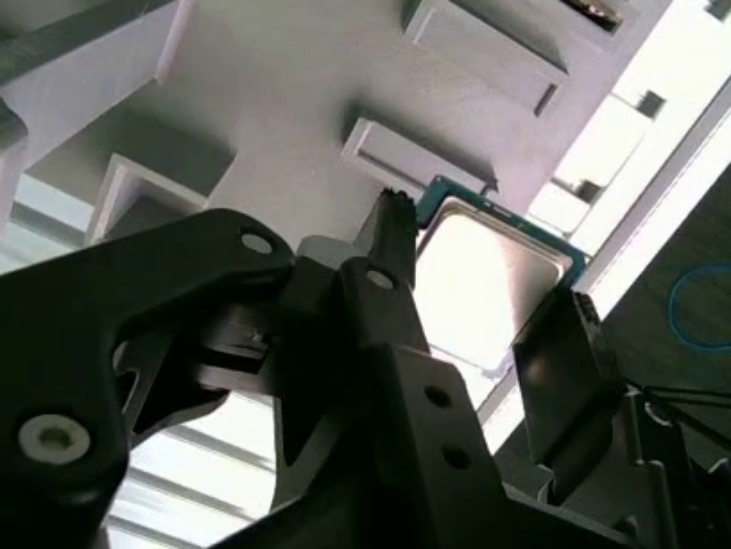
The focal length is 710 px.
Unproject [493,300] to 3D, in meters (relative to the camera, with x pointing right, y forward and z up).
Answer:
(0.028, 0.150, -0.006)

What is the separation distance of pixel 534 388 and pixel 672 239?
3.805 ft

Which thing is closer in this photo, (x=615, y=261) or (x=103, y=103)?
(x=103, y=103)

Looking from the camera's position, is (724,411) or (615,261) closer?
(615,261)

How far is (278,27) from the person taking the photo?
0.253 m

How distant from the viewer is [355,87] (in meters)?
0.260

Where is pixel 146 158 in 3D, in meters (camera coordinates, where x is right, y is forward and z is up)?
(-0.073, 0.249, 0.039)

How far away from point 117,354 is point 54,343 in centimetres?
1.3

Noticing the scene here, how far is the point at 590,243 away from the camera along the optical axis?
29.0cm

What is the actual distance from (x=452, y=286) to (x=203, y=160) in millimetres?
148

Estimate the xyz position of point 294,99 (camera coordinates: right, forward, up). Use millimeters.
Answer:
(-25, 264, 63)

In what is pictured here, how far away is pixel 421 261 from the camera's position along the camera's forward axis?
0.144 metres

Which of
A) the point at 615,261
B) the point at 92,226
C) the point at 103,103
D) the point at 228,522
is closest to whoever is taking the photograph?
the point at 103,103

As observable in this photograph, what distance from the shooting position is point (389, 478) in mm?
77

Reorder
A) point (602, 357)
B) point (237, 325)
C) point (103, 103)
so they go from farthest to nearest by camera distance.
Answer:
point (103, 103)
point (602, 357)
point (237, 325)

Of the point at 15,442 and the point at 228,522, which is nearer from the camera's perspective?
the point at 15,442

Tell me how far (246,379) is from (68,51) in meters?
0.105

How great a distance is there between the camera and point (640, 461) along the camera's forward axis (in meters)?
0.099

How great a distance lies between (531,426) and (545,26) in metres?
0.157

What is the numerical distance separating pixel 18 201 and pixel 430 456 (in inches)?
10.77

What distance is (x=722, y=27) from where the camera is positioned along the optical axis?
0.806 ft

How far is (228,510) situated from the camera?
1.254 ft

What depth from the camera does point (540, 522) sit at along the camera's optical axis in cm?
8.2
